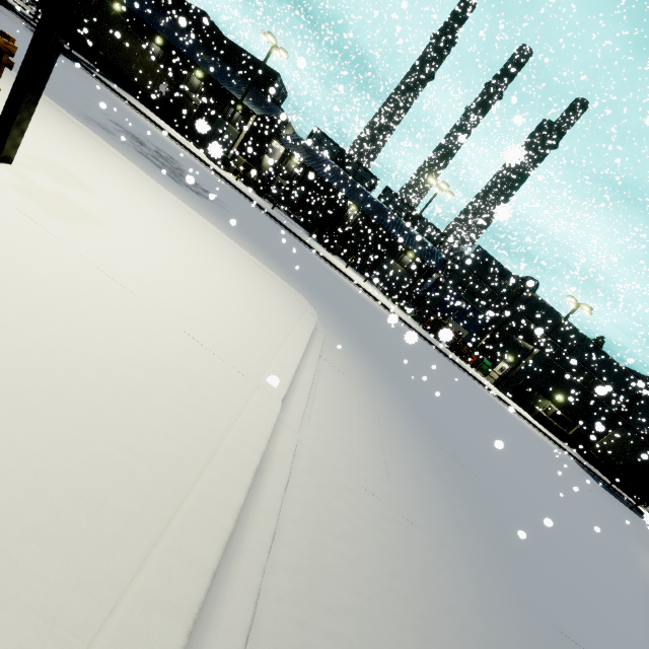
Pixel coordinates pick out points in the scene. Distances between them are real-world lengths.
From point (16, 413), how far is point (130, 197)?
18.2 ft

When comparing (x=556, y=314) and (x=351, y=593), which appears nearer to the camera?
(x=351, y=593)

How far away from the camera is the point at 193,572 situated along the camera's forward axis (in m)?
1.75

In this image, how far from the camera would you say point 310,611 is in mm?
2312

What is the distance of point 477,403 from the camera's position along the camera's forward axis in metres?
16.2

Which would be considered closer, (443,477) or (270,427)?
(270,427)

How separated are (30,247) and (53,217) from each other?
37.3 inches

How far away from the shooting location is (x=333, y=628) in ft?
7.63

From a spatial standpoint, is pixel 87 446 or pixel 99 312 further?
pixel 99 312

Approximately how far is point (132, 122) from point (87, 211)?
16.5 m

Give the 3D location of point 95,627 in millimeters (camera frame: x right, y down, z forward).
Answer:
(-972, 1287, 1380)

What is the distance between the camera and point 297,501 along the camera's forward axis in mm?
3084

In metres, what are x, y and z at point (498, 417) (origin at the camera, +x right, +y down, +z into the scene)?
(9.18, 4.90, 17.12)

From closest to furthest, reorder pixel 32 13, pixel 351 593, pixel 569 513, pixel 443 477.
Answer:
pixel 351 593, pixel 443 477, pixel 569 513, pixel 32 13

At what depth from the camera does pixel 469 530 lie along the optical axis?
4.86 meters

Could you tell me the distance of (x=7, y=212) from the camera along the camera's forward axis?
3287mm

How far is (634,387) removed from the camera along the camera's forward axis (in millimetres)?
36594

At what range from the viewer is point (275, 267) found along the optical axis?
10.9 metres

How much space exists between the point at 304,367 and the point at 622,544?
46.9 feet

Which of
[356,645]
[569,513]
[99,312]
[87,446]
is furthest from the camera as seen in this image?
[569,513]

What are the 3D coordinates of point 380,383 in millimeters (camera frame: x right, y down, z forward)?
(1388, 1462, 8000)

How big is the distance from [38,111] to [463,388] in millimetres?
18771

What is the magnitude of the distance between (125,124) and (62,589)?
1851cm
